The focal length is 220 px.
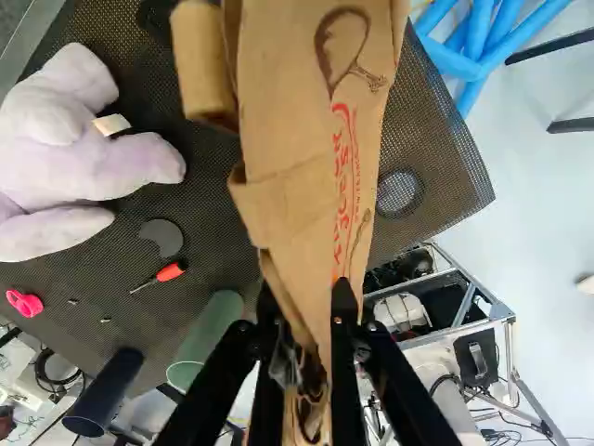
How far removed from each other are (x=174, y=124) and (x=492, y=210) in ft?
4.237

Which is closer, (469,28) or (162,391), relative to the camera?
(469,28)

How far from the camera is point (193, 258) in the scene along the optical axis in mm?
450

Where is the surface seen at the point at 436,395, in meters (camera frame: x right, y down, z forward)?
(0.348, 0.431, 0.583)

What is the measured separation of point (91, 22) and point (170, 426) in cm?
48.6

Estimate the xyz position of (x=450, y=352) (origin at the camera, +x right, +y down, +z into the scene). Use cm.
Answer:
(42.8, 35.3, 65.1)

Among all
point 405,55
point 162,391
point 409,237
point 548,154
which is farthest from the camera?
point 162,391

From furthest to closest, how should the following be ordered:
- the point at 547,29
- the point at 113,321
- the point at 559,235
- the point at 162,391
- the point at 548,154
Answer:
the point at 162,391, the point at 559,235, the point at 548,154, the point at 547,29, the point at 113,321

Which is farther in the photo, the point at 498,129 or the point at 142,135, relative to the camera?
the point at 498,129

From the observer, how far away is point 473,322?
0.628 m

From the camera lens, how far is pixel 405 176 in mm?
369

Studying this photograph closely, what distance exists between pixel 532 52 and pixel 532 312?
4.392 ft

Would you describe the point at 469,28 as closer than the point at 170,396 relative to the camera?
Yes

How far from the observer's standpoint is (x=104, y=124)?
0.878 feet

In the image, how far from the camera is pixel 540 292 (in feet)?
3.961

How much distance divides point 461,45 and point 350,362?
1079 millimetres

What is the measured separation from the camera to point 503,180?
3.213 ft

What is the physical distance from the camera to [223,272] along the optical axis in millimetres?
462

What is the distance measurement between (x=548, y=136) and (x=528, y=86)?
23.1 cm

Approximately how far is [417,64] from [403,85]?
2.9 cm

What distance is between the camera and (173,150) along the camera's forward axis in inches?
12.84

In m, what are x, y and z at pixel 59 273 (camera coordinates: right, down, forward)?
(-0.540, 0.089, 0.475)

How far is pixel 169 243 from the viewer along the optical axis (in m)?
0.425
